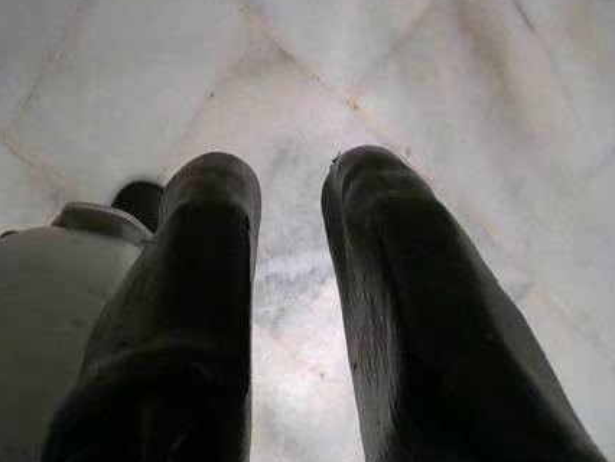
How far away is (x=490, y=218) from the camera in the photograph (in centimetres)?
69.5

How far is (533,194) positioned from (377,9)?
284 mm

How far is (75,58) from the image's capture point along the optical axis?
1.849ft

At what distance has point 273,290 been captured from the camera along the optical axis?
646 millimetres

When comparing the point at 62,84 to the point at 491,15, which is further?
the point at 491,15

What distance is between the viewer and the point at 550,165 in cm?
70.1

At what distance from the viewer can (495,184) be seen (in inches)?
27.05

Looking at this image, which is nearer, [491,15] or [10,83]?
[10,83]

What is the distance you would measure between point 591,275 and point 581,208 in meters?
0.09

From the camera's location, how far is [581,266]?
29.07 inches

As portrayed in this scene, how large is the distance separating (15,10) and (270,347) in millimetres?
439

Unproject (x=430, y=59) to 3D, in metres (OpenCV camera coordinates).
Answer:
(0.135, -0.188, 0.645)

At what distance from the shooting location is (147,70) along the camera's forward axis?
57.8cm

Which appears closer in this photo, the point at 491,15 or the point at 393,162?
the point at 393,162

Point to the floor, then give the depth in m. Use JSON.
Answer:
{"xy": [461, 61], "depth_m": 0.653}

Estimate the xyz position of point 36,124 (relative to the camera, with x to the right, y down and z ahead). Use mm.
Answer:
(-272, -107, 565)

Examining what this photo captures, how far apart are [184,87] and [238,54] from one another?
2.62 inches

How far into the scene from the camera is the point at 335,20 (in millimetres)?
616
